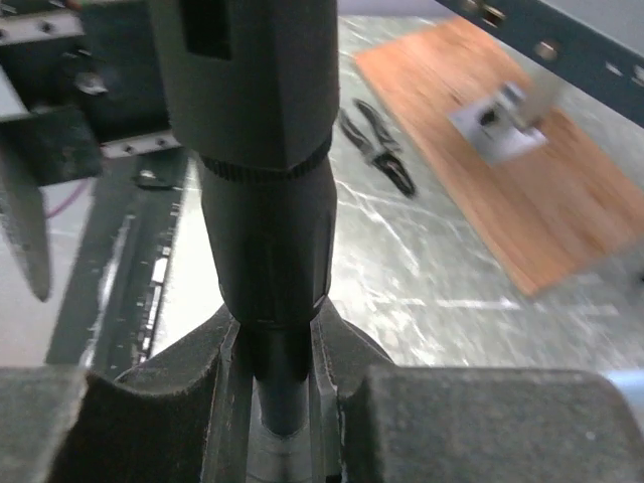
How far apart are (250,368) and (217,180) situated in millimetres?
59

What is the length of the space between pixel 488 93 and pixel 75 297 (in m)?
0.637

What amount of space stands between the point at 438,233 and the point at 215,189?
1.731ft

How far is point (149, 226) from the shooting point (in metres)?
0.567

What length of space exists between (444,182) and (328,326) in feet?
1.735

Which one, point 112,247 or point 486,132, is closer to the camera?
point 112,247

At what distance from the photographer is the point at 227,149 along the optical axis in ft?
0.209

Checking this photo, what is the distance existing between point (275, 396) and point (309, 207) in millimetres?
68

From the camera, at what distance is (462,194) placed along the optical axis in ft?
1.919

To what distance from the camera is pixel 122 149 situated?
253 mm

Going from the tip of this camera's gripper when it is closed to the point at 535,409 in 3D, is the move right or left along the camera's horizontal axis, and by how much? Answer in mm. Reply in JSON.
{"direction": "right", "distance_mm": 29}

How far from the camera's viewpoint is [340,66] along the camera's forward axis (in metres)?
0.696

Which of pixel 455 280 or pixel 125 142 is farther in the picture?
pixel 455 280

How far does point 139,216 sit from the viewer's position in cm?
57.1

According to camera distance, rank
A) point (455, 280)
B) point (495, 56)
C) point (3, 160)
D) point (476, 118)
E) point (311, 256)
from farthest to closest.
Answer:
point (495, 56) → point (476, 118) → point (455, 280) → point (3, 160) → point (311, 256)

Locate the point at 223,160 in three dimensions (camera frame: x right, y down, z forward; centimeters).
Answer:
(-1.5, -1.2, 6.6)

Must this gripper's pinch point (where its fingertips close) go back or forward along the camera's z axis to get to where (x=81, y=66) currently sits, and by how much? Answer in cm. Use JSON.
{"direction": "forward", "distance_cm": 6.3}

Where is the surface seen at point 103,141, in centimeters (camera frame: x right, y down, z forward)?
(-12.8, -5.8, 24.7)

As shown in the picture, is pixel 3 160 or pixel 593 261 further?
pixel 593 261

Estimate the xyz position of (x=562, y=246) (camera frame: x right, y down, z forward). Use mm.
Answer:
(298, 6, 554)

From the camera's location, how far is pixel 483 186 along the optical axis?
1.932 feet

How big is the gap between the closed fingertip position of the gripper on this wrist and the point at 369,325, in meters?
0.385

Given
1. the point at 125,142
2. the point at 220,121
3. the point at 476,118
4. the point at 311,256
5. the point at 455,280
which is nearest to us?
the point at 220,121

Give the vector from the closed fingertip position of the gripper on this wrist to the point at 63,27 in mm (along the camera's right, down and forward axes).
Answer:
(-105, -116, 44)

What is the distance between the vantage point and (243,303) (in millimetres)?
93

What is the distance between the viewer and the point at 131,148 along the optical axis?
25.6 cm

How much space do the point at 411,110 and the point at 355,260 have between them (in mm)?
249
